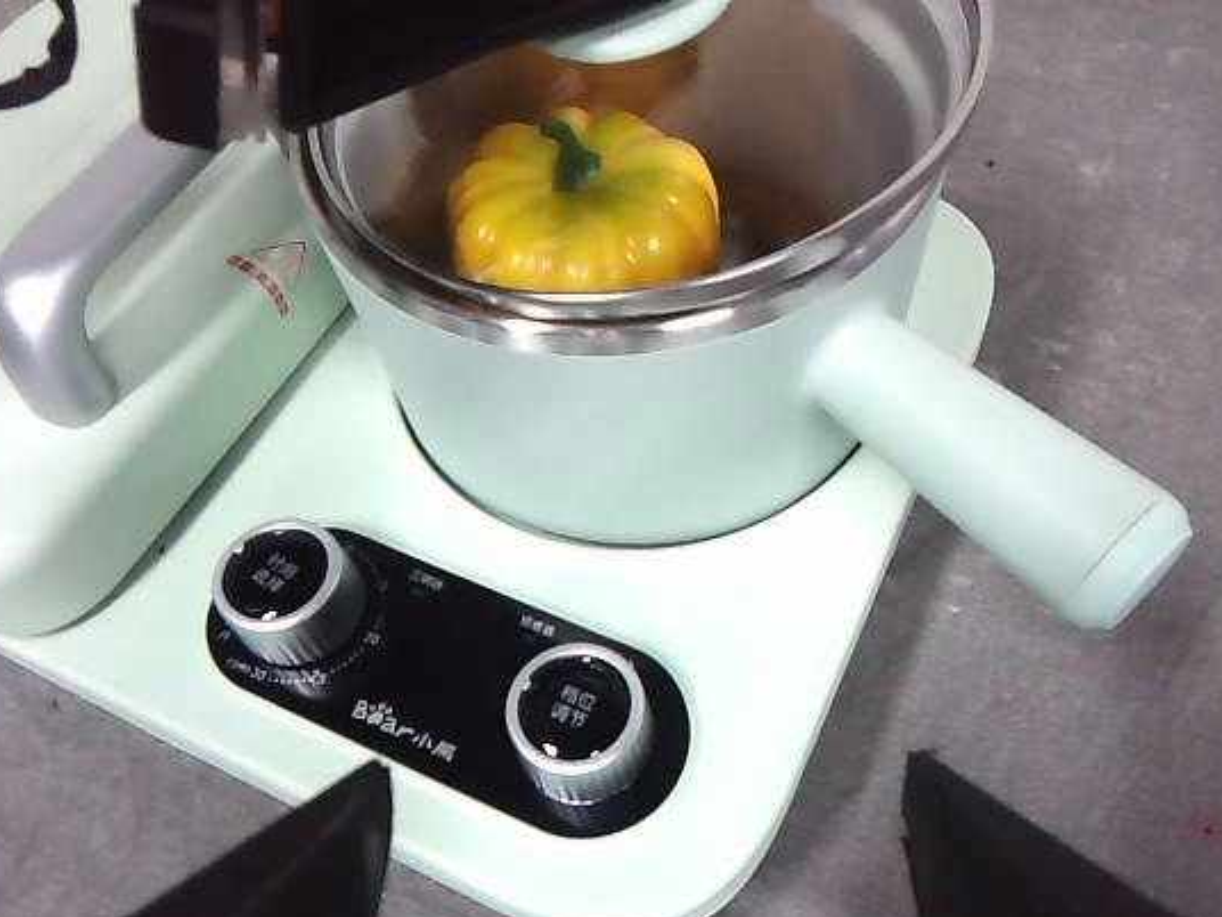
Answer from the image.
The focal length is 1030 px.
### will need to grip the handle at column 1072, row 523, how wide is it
2.9 centimeters.

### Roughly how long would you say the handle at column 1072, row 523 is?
8.3 centimeters.

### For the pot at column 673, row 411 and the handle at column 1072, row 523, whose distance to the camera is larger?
The pot.

